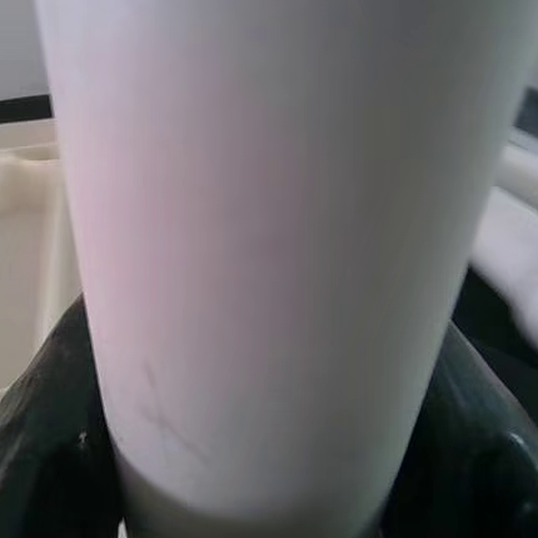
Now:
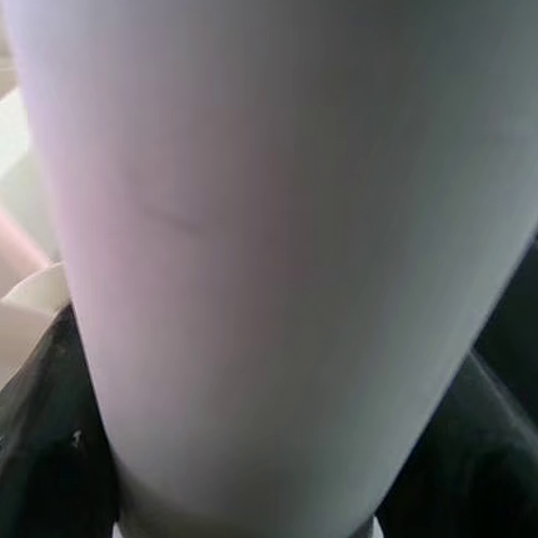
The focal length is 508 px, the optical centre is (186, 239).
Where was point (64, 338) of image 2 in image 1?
on the gripper
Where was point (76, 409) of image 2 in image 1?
on the gripper
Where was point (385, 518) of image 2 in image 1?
on the gripper
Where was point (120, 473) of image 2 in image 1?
on the gripper
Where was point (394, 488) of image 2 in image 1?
on the gripper
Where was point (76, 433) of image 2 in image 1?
on the gripper
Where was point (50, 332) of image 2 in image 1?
on the gripper
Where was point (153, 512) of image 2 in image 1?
on the gripper
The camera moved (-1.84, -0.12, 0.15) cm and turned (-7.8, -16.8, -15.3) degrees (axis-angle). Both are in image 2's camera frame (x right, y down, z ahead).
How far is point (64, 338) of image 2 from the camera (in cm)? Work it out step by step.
Match in image 1: it moves with the camera, so can't triangulate
Depth by eye: about 6.9 cm
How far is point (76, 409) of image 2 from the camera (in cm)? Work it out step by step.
Match in image 1: it moves with the camera, so can't triangulate
Depth by eye: about 6.1 cm
